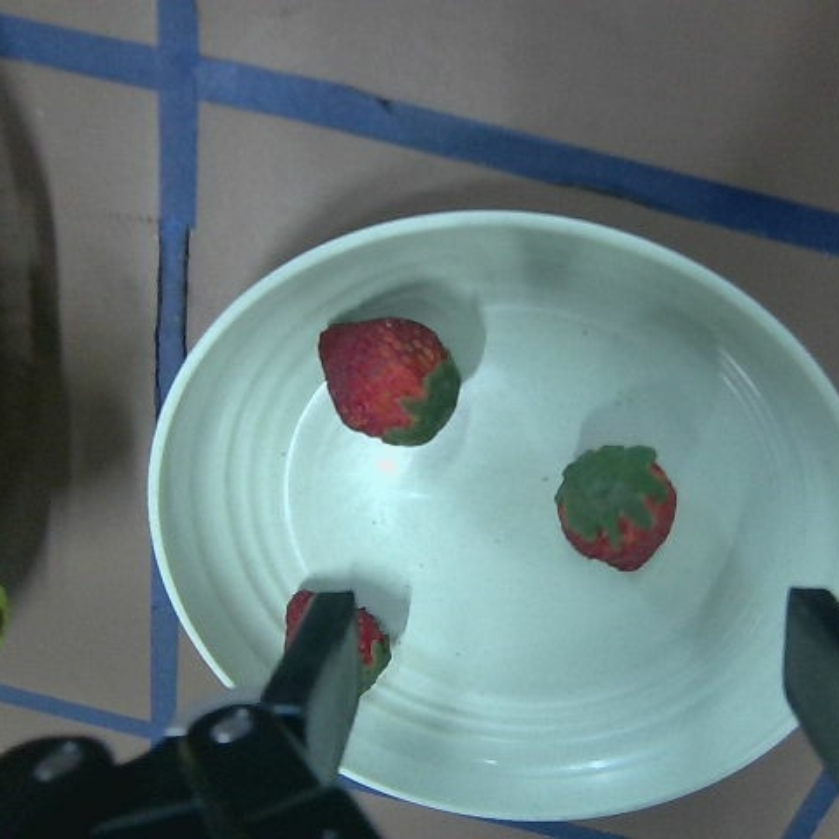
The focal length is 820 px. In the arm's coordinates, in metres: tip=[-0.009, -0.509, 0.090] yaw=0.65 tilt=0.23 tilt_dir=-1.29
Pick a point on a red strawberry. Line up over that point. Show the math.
Red strawberry: pixel (390, 374)
Spot straight below the gripper: (581, 451)
Gap right in the picture ≈ -0.045 m
Gap up in the picture ≈ 0.032 m
Picture right, in the arm's axes = (cos(yaw), sin(yaw)) = (cos(0.65), sin(0.65)) = (0.796, 0.605)
Picture up, in the arm's axes = (-sin(yaw), cos(yaw)) = (-0.605, 0.796)
Move = gap right × picture right + gap up × picture up = -0.045 × (0.796, 0.605) + 0.032 × (-0.605, 0.796) = (-0.055, -0.002) m
Target = tip + move = (-0.009, -0.509) + (-0.055, -0.002) = (-0.064, -0.511) m
Distance to move = √((-0.055)² + (-0.002)²) = 0.055 m
Lined up to begin with (within 0.02 m)? 0.055 ≥ 0.02, so no
